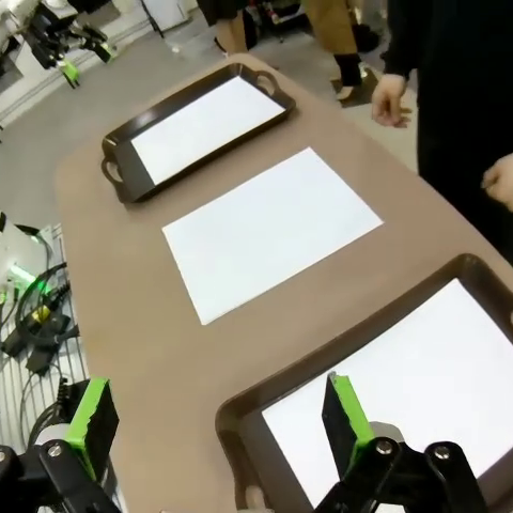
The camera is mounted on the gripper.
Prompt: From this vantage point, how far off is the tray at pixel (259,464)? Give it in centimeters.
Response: 40.1 centimeters

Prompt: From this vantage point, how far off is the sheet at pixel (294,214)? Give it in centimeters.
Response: 57.4 centimeters

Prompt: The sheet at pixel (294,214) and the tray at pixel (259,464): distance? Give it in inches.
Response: 14.1 inches

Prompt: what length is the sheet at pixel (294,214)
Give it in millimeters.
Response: 292 millimeters

